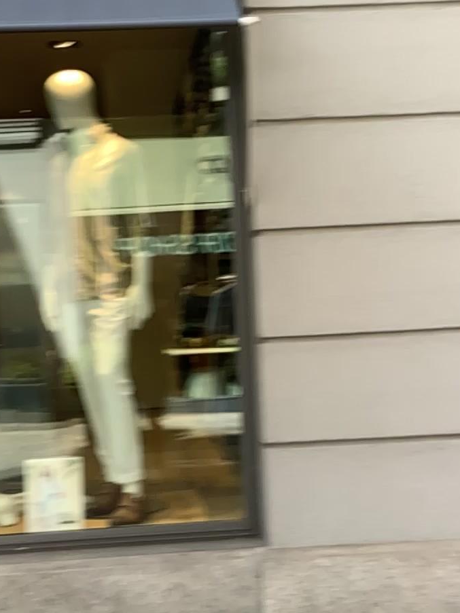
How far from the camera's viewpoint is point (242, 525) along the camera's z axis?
13.6 ft

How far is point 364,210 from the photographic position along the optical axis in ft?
13.4

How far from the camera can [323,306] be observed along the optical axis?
409cm

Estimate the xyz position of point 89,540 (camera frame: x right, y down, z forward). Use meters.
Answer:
(-0.53, 0.88, 4.09)

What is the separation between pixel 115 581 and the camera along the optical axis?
160 inches

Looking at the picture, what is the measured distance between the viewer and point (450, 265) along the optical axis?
4.11 m

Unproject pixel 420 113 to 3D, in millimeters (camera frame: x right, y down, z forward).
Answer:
(713, -723, 4090)

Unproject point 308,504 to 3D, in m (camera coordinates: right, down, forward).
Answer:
(0.30, 0.76, 4.11)

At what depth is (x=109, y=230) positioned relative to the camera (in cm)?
456

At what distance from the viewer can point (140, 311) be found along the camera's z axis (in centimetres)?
444

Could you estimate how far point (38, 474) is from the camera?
4.46 meters

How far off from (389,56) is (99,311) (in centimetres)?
154

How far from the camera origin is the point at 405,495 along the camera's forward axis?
4120 mm
